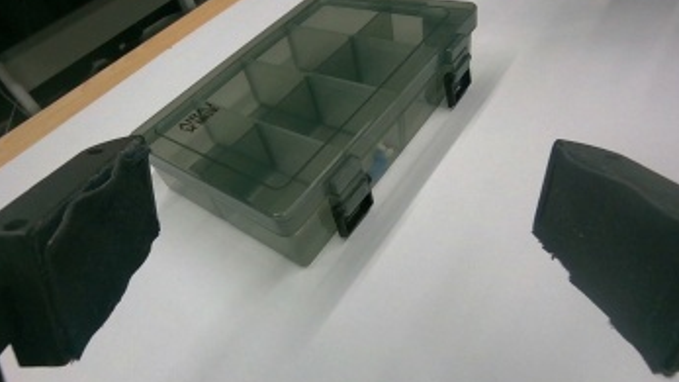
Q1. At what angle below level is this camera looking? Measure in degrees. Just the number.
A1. 47

